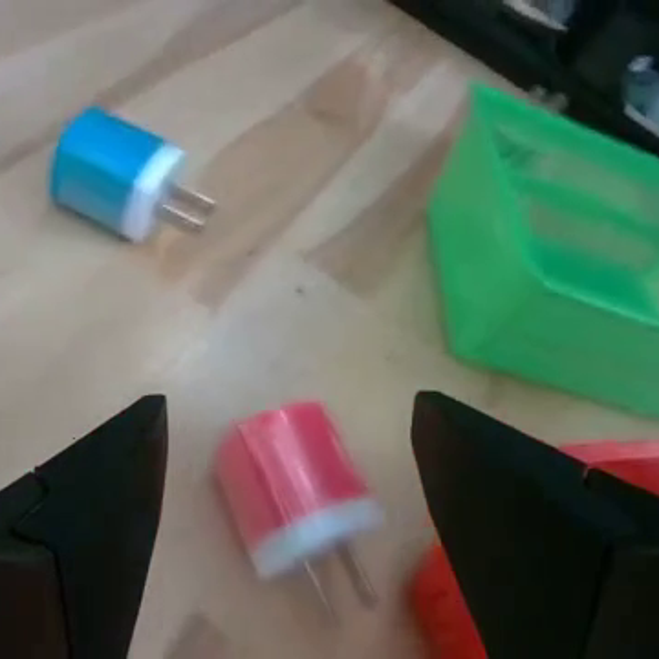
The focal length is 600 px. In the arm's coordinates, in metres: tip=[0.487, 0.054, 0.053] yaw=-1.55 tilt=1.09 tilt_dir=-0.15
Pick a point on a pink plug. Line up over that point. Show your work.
Pink plug: pixel (301, 502)
Where the gripper would land: (228, 533)
Gap right in the image: about 0.013 m
Gap up in the image: about 0.003 m
Image right, in the arm's axes = (cos(yaw), sin(yaw)) = (cos(-1.55), sin(-1.55)) = (0.021, -1.000)
Image up, in the arm's axes = (-sin(yaw), cos(yaw)) = (1.000, 0.021)
Move = gap right * image right + gap up * image up = 0.013 * (0.021, -1.000) + 0.003 * (1.000, 0.021) = (0.003, -0.013) m
New position = tip + move = (0.487, 0.054) + (0.003, -0.013) = (0.490, 0.041) m
Length of the move = sqrt(0.003^2 + (-0.013)^2) = 0.013 m
Lined up before moving (within 0.02 m)? 0.013 < 0.02, so yes
